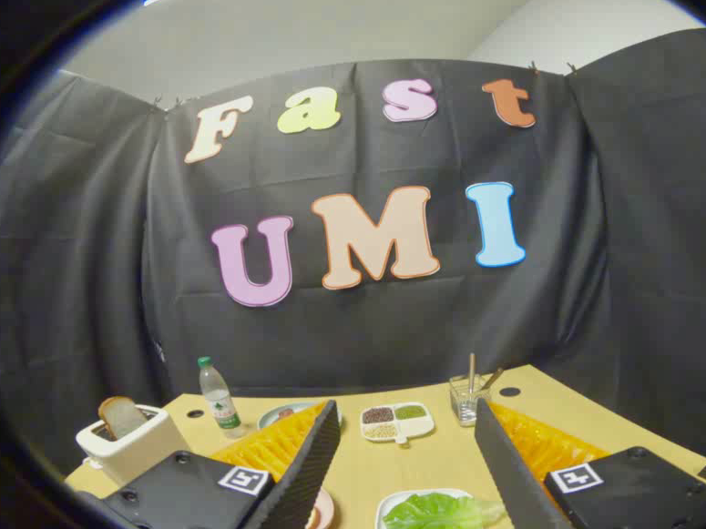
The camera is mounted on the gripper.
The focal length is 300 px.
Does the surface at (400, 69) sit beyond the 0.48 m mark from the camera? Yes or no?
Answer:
yes
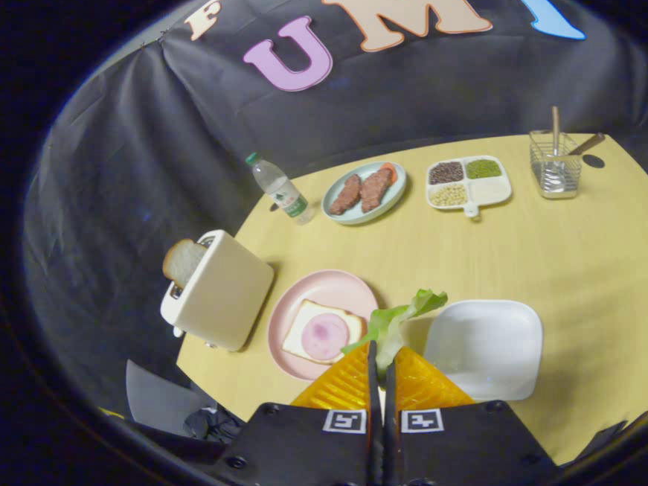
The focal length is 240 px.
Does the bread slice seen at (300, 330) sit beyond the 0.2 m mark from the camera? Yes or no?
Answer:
yes
